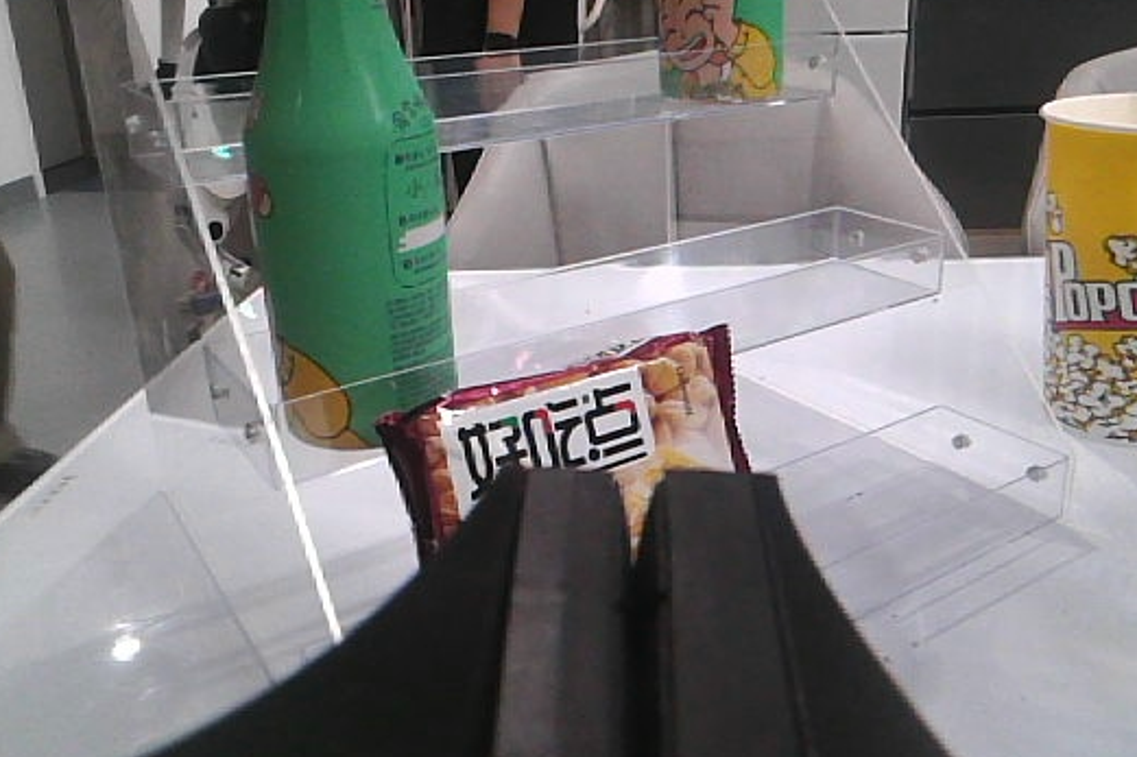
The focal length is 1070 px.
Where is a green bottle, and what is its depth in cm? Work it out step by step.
Location: (343, 177)
Opposite edges: (244, 147), (435, 125)
Size in the image = sqrt((435 - 244)^2 + (147 - 125)^2) = 192 px
Physical size: about 6.4 cm
Distance = focal length * physical size / size in the image = 1070 * 6.4 / 192 = 35.7 cm
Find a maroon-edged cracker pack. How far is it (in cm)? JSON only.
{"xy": [572, 450], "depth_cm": 37.4}
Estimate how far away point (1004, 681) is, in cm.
41.0
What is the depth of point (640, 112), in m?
0.53
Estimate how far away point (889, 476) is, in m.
0.57
